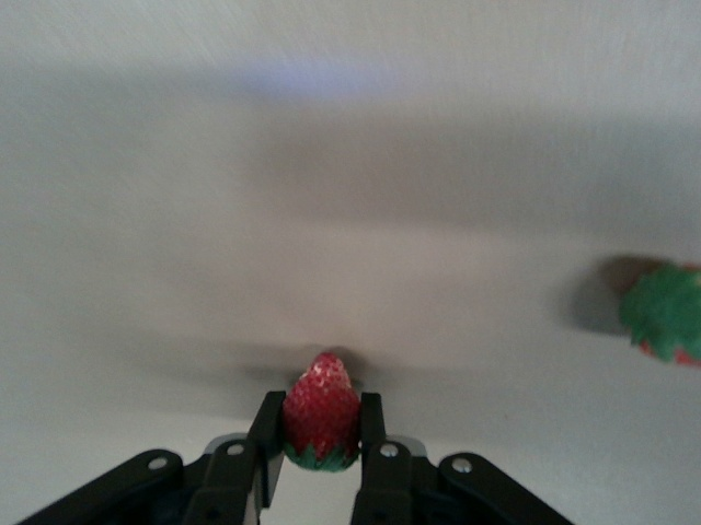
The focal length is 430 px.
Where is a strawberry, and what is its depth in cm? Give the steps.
Pixel: (322, 404)
Opposite edges: (321, 353), (321, 469)
Span in pixels = 469 - 353 = 116 px
Physical span ≈ 3.7 cm
Distance = focal length × physical span / span in pixels = 430 × 3.7 / 116 = 13.7 cm
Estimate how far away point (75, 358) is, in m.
0.160
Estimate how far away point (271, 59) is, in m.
0.115
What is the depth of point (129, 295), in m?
0.147
